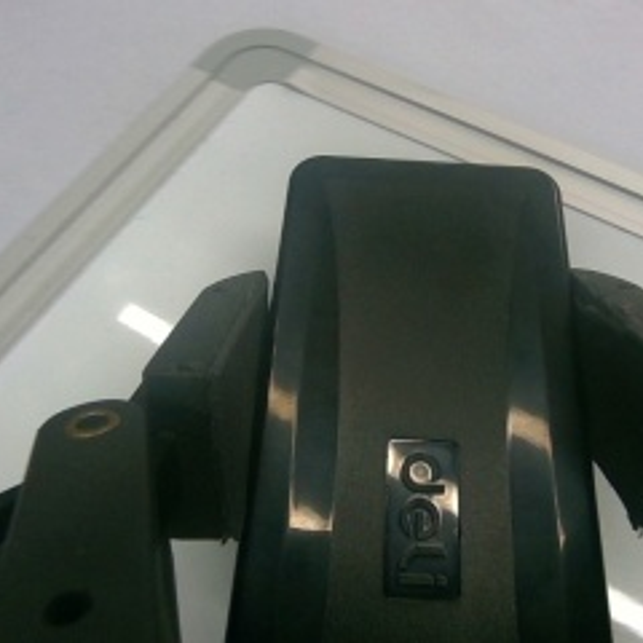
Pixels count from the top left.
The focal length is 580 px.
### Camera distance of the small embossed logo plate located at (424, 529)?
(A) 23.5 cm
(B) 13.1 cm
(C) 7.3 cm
(C) 7.3 cm

